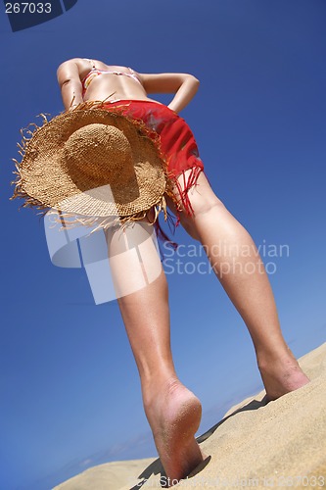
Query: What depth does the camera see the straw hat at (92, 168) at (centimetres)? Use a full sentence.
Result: Seen from the camera, the straw hat at (92, 168) lies at a depth of 184 cm.
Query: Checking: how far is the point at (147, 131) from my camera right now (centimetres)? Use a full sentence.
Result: Measured from the camera, the point at (147, 131) is 196 cm away.
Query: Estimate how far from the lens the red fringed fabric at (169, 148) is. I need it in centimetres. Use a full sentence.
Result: The camera is separated from the red fringed fabric at (169, 148) by 199 cm.
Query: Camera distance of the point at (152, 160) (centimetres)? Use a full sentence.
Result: The camera sees the point at (152, 160) at a depth of 195 cm.
